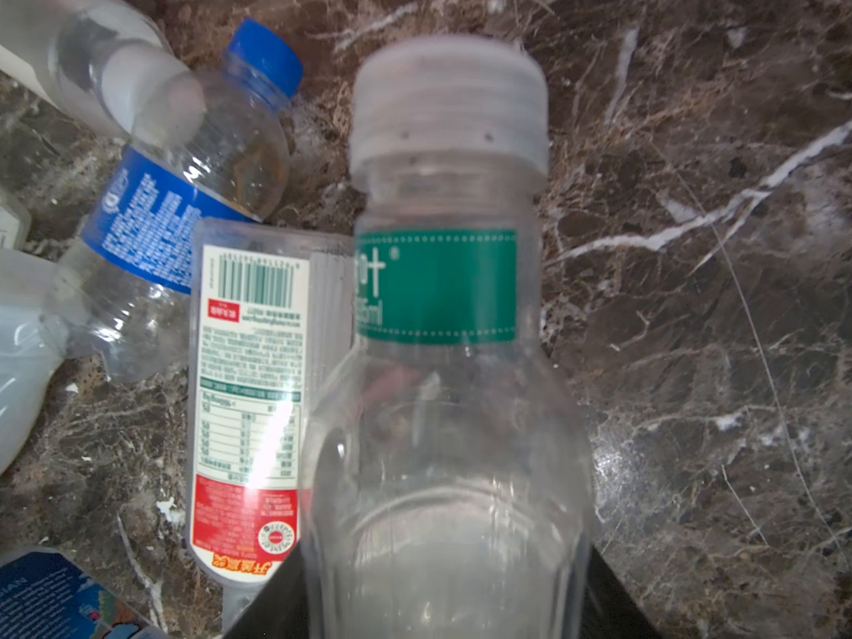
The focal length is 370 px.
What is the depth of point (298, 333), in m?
0.129
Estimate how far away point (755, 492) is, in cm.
17.1
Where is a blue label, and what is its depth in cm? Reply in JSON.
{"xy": [147, 214], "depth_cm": 14.9}
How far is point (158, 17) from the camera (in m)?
0.211
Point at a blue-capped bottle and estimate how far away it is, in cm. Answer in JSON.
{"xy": [206, 158], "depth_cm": 15.5}
